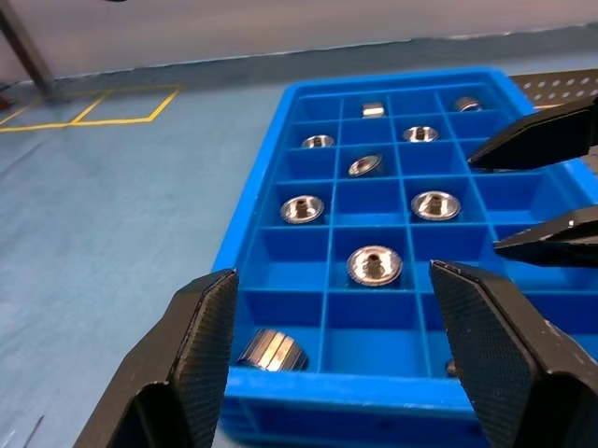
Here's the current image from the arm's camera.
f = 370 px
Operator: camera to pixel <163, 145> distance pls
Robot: 45.4 cm
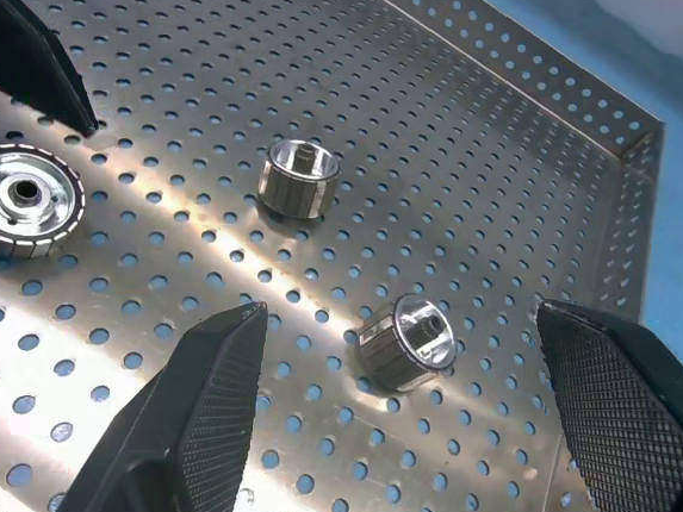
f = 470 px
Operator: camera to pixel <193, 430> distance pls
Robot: 6.3 cm
